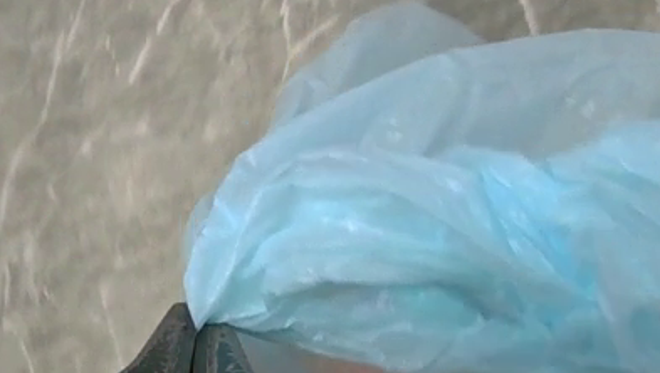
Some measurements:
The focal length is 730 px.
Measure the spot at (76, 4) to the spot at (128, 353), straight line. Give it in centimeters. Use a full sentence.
Taking depth into account, the spot at (76, 4) and the spot at (128, 353) are 18.8 centimeters apart.
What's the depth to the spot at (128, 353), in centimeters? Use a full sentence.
From where the picture was taken, the spot at (128, 353) is about 33.6 centimeters away.
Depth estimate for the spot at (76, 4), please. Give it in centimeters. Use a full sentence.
Seen from the camera, the spot at (76, 4) lies at a depth of 38.1 centimeters.
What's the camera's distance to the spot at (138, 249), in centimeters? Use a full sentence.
The distance between the lens and the spot at (138, 249) is 34.7 centimeters.
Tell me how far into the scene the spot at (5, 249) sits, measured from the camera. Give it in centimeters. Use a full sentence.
Measured from the camera, the spot at (5, 249) is 35.5 centimeters away.
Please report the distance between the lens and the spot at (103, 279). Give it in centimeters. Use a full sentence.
From the lens, the spot at (103, 279) is about 34.6 centimeters away.
